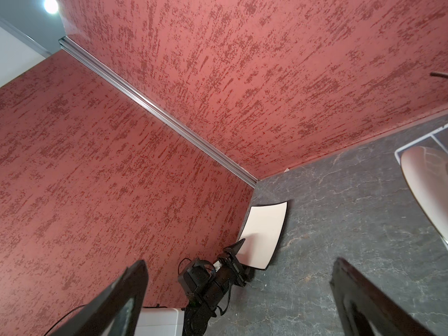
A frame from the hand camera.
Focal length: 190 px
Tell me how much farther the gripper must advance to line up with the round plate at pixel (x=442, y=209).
7.0 centimetres

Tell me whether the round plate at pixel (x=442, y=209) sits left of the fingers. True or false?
False

